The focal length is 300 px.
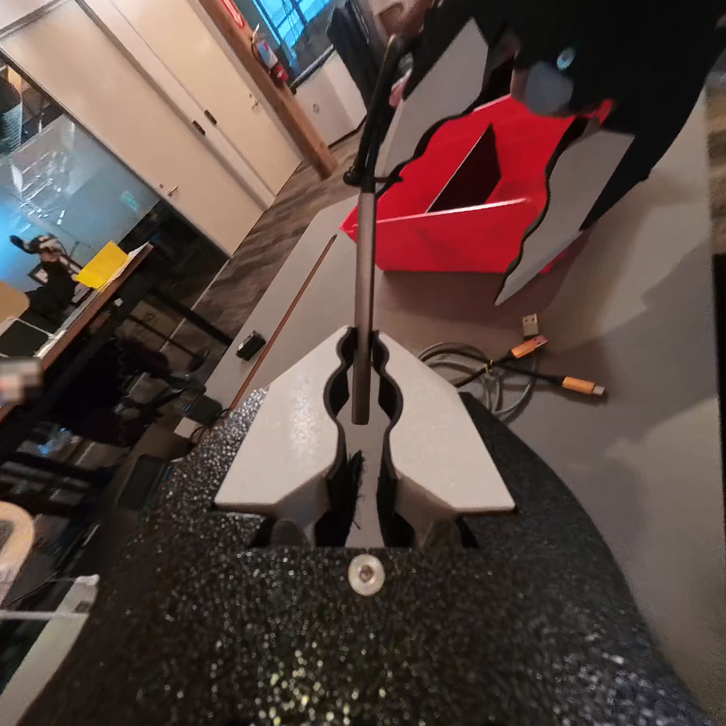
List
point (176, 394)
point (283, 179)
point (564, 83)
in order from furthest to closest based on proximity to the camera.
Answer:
point (283, 179) → point (176, 394) → point (564, 83)

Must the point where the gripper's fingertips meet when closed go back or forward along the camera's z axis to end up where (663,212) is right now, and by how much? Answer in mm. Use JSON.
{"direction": "forward", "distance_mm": 145}

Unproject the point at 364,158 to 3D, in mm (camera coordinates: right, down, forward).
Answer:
(1, -86, 127)

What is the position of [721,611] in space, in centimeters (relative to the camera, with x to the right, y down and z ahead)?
(18.8, 13.0, 16.0)

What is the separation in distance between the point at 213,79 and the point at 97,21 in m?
1.10

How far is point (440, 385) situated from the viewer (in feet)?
0.32

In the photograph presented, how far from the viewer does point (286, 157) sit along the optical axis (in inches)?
180.01

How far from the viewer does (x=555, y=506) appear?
0.06 meters

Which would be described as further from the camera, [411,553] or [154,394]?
[154,394]

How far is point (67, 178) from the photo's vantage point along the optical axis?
9.422 ft

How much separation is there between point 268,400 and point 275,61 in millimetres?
3925

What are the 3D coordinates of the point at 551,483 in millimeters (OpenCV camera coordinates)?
(42, 27, 69)

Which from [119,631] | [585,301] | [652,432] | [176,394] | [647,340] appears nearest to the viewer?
[119,631]

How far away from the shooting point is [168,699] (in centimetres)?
3.8

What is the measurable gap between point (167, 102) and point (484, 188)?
466.4cm

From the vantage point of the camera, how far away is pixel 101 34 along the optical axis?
9.820 ft

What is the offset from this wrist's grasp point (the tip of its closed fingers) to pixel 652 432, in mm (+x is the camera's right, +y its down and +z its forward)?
(203, 64, 62)

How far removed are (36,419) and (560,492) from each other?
1853 millimetres

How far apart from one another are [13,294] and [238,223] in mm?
3342

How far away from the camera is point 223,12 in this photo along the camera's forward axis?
253.9 cm

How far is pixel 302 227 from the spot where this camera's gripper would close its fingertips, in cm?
328.2

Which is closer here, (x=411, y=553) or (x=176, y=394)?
(x=411, y=553)

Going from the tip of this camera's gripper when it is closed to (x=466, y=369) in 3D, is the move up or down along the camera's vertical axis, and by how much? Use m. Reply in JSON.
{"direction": "down", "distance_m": 0.022}

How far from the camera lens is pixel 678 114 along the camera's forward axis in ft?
0.40

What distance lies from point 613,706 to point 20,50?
188.12 inches

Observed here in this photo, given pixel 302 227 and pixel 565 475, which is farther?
pixel 302 227

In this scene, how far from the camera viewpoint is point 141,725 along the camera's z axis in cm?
3.6
